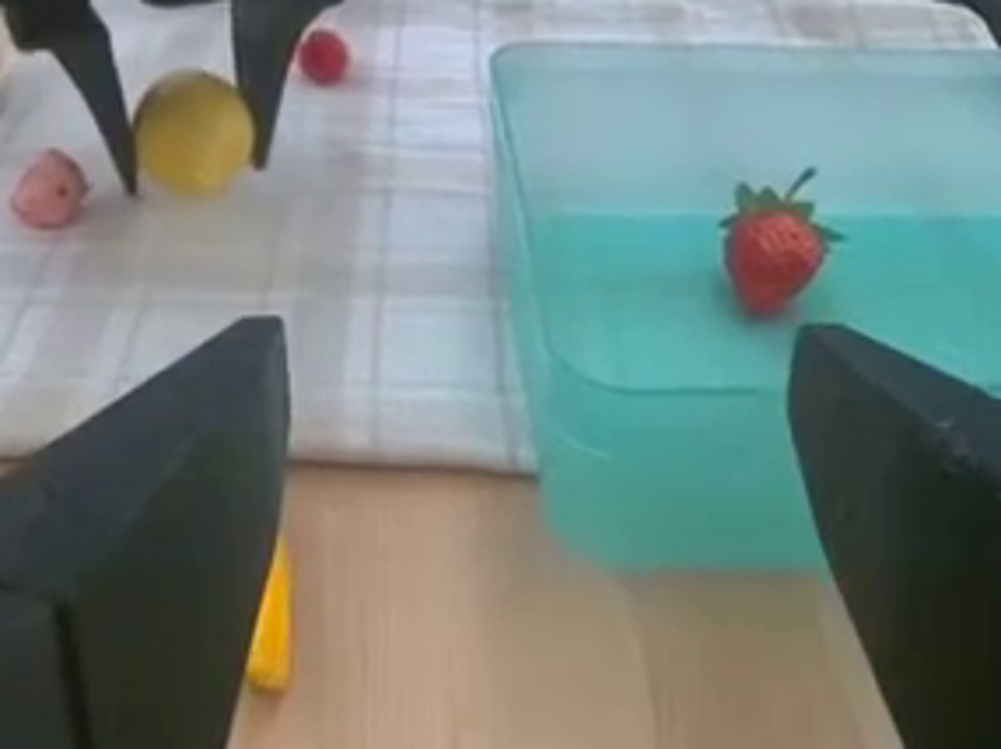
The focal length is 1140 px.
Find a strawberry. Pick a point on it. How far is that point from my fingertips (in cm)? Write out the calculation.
Where the fingertips would meet: at (532, 404), depth ≈ 10.9 cm
Strawberry: at (771, 236), depth ≈ 37.8 cm
Forward = object depth − fingertip depth = 37.8 − 10.9 = 26.9 cm
Right of the fingertips ≈ 10.6 cm
Down from the fingertips ≈ -1.0 cm
Straight-line distance = √(forward² + right² + down²) = √(26.9² + 10.6² + (-1.0)²) = 28.9 cm
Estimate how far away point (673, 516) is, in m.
0.284
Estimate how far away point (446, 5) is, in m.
0.594
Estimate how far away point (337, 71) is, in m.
0.518
